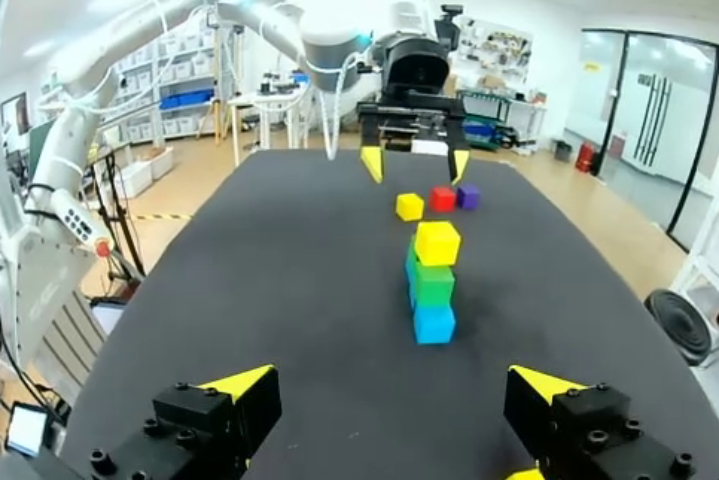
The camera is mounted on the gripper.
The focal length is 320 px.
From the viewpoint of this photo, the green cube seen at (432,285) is 267 mm away.
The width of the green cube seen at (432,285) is 34 mm.
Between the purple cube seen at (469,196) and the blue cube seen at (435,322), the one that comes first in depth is the blue cube.
